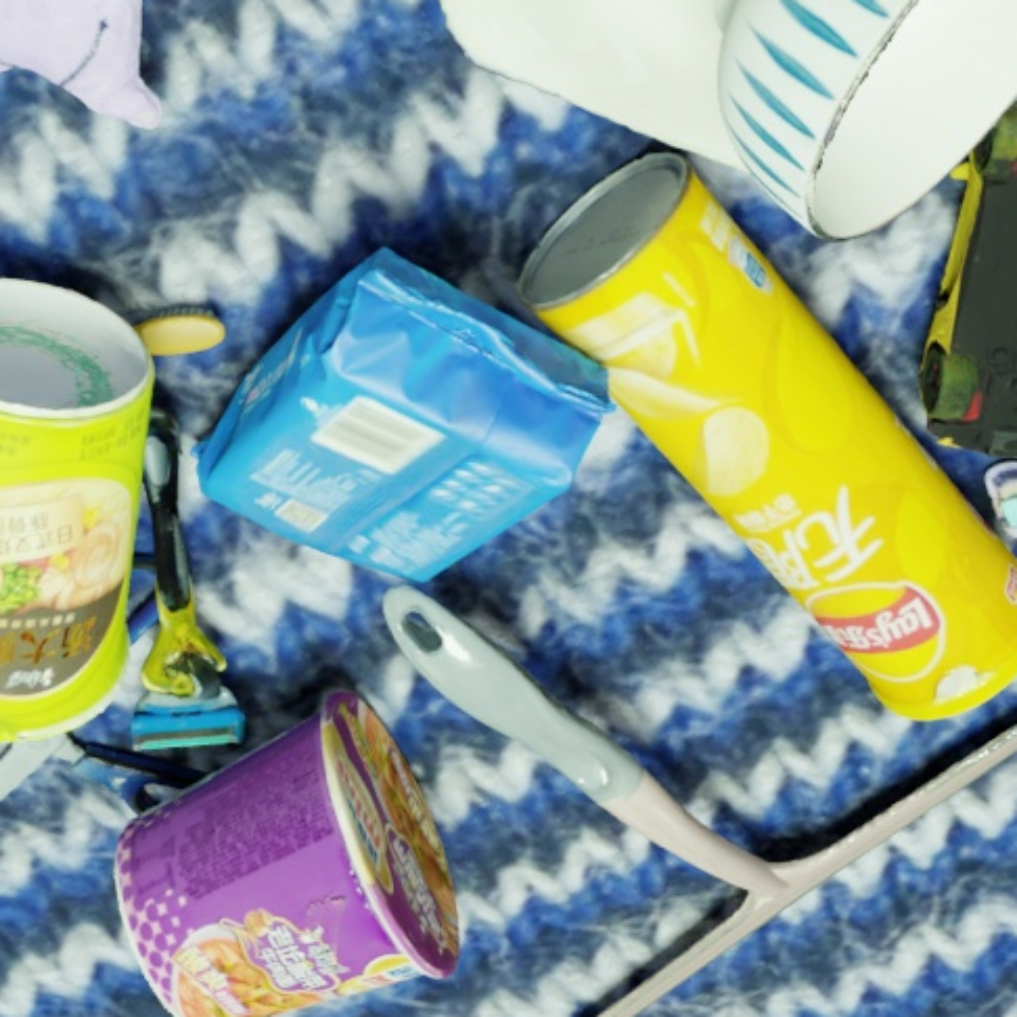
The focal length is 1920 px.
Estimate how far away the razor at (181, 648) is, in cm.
69.0
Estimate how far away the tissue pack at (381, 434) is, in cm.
63.5
